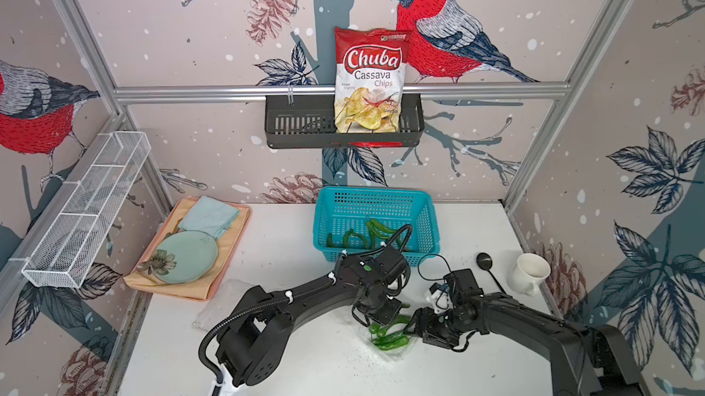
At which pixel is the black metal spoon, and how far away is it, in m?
(484, 260), 1.058 m
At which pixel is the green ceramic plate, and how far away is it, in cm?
(185, 257), 107.6 cm
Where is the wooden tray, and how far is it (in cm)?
(191, 247), 109.0 cm
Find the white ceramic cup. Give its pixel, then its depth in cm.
(523, 280), 93.1 cm
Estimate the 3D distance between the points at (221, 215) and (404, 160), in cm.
62.2
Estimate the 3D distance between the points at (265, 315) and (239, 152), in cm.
69.6
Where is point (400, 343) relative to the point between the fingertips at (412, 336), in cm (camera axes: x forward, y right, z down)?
-1.8, -3.4, 1.2
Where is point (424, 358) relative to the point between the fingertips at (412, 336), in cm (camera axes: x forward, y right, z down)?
-1.2, 2.7, 5.2
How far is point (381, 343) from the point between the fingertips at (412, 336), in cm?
8.2
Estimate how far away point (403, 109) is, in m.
0.89
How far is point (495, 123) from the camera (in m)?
1.04
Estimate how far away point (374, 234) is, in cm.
112.1
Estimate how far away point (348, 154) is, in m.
1.13
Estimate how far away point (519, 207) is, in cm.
123.3
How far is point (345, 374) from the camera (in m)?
0.87
